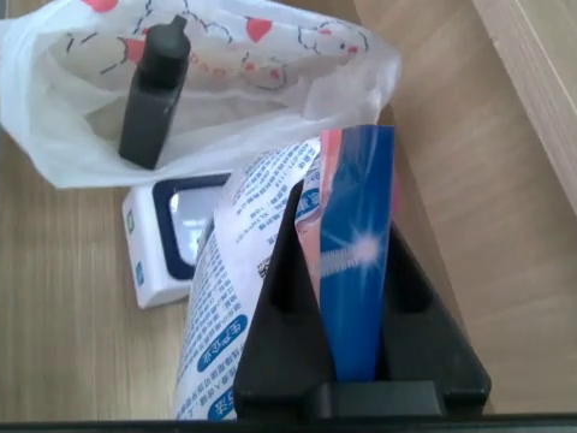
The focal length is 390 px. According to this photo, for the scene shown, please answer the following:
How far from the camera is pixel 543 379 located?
31.3 cm

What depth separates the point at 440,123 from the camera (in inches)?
15.89

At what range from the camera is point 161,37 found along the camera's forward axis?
27.6 centimetres

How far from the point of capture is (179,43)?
0.281 meters

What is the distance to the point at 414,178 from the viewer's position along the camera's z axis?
1.441 feet

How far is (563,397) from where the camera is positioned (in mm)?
302

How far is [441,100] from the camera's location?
0.402m

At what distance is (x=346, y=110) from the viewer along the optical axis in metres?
0.443

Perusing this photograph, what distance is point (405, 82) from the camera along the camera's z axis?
1.458ft

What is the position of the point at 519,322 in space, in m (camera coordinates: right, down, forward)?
(0.200, 0.092, 0.332)

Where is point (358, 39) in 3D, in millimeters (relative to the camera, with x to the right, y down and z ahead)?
(72, -182, 398)
